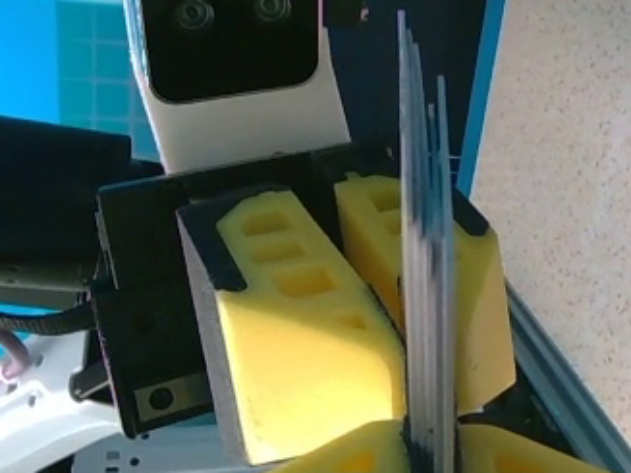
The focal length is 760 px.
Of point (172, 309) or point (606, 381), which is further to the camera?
point (606, 381)

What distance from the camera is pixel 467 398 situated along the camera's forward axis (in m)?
0.128

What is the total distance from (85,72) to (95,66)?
10mm

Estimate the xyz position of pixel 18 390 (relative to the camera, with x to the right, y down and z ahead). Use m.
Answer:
(-0.140, 0.073, 0.388)

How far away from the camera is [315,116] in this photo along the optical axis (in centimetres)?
19.8

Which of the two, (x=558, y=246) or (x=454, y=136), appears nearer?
(x=558, y=246)

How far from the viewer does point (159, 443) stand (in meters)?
0.524

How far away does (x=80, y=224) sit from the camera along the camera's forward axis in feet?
0.864

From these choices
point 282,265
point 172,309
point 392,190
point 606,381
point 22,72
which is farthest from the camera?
point 22,72

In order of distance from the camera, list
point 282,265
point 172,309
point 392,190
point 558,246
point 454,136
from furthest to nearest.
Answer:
1. point 454,136
2. point 558,246
3. point 172,309
4. point 392,190
5. point 282,265

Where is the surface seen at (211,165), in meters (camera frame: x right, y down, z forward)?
(-0.026, -0.018, 0.195)

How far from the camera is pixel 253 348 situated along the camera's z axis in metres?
0.138

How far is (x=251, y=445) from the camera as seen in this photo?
0.145 m

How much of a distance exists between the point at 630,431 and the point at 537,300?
155 millimetres

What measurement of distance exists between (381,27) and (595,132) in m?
0.312

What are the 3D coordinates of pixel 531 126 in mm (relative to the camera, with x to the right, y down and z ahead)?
(185, -94, 626)

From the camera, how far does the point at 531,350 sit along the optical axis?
2.016ft

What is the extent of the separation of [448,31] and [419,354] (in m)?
0.746

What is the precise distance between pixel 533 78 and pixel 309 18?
484 millimetres

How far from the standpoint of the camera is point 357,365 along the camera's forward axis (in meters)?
0.130

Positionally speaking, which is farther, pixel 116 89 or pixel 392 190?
pixel 116 89

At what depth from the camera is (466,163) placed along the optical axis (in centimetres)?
79.7
